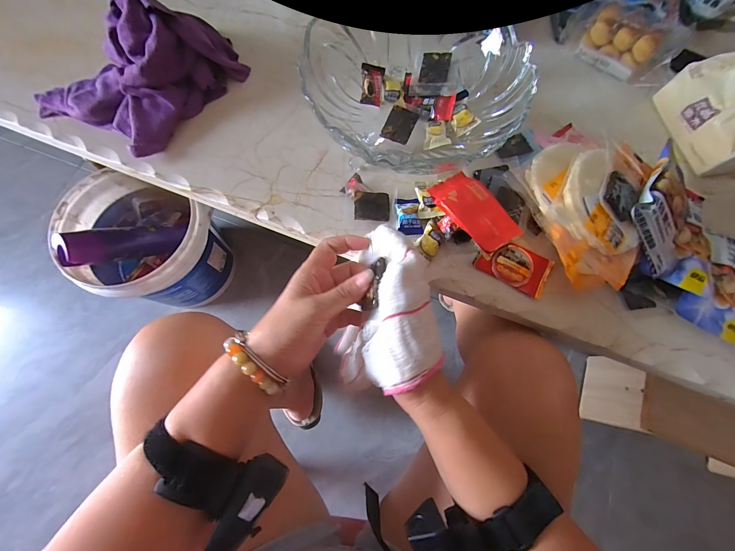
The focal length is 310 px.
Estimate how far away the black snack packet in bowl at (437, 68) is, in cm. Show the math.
Edges: (420, 68), (450, 68)
Real size ≈ 3.5 cm
Apparent size = 450 − 420 = 30 px
Distance = focal length × real size / apparent size = 310 × 3.5 / 30 = 36.2 cm
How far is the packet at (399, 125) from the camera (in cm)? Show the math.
Edges: (407, 108), (391, 141)
Real size ≈ 4.1 cm
Apparent size = √((407 − 391)² + (141 − 108)²) = 37 px
Distance = focal length × real size / apparent size = 310 × 4.1 / 37 = 34.4 cm
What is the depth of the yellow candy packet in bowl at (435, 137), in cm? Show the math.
Edges: (433, 121), (433, 149)
Real size ≈ 3.2 cm
Apparent size = 149 − 121 = 28 px
Distance = focal length × real size / apparent size = 310 × 3.2 / 28 = 35.4 cm
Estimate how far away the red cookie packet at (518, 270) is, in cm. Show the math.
Edges: (478, 252), (544, 286)
Real size ≈ 8.3 cm
Apparent size = √((544 − 478)² + (286 − 252)²) = 74 px
Distance = focal length × real size / apparent size = 310 × 8.3 / 74 = 34.8 cm
